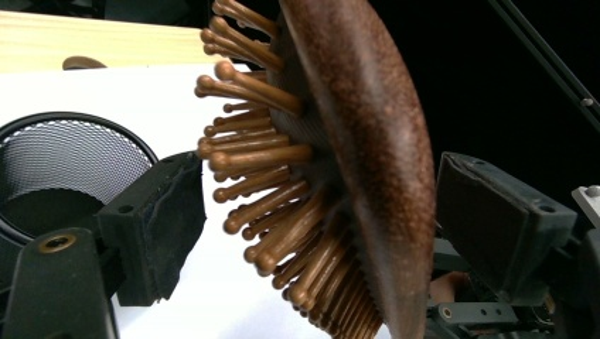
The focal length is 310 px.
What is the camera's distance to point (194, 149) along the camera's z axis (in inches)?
14.26

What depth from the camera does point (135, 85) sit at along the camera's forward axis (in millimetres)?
348

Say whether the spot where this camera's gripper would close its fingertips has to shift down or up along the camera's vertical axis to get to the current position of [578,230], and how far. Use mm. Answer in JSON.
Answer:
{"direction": "down", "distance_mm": 29}

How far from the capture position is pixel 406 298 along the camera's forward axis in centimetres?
7.2

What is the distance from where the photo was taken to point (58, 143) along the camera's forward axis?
0.633 ft

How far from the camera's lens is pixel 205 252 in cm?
30.5

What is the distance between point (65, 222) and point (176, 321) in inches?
4.60

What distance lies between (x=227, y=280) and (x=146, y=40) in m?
0.350

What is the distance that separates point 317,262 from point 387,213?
0.028 meters

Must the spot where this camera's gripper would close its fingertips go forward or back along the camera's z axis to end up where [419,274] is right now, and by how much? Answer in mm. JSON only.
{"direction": "back", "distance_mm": 43}

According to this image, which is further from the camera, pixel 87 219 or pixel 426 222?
pixel 87 219

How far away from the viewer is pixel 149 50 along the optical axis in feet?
1.388

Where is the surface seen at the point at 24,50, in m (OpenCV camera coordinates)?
(-0.279, -0.121, 0.310)

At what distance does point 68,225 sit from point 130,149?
89 millimetres

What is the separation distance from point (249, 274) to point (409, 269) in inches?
11.13

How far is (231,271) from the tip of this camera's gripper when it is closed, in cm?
23.8

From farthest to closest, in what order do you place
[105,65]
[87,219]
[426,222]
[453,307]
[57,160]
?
1. [105,65]
2. [87,219]
3. [57,160]
4. [453,307]
5. [426,222]

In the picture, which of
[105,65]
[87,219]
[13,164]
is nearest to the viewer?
[13,164]

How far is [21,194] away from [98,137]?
83mm

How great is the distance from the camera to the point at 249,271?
32.6cm

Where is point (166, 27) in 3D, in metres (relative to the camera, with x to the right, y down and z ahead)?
(-0.206, -0.220, 0.471)

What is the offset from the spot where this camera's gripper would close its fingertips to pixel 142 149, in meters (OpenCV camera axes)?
(-0.116, -0.016, 0.094)

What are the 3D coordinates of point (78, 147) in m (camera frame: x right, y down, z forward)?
(-0.149, -0.015, 0.204)

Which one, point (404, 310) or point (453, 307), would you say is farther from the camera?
point (453, 307)

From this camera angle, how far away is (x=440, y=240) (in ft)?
0.625

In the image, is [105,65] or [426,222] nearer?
[426,222]

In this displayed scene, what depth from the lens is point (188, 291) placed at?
0.274 meters
